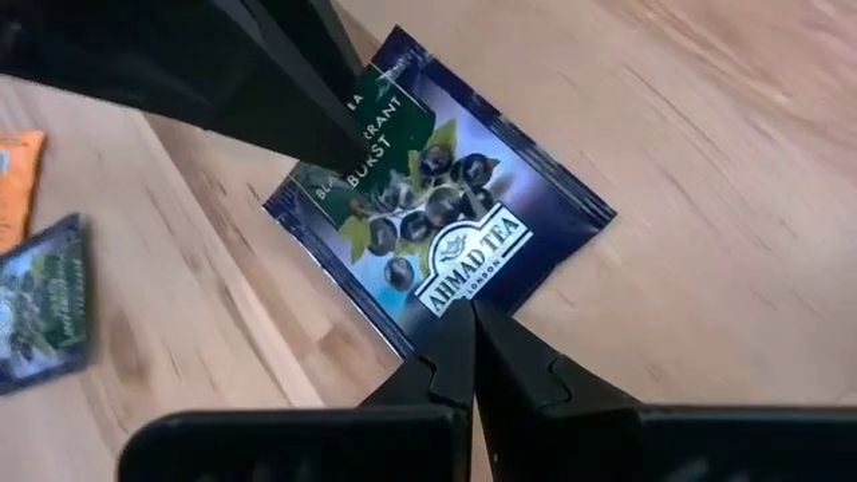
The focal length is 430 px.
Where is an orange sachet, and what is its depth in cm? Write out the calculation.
Location: (22, 142)
Edge pixels: (22, 131), (22, 240)
Size in the image = 240 - 131 = 109 px
Actual size ≈ 5.3 cm
Distance from the camera = focal length * actual size / size in the image = 430 * 5.3 / 109 = 20.9 cm
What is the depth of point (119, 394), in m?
0.168
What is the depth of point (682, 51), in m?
0.101
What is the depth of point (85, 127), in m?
0.195
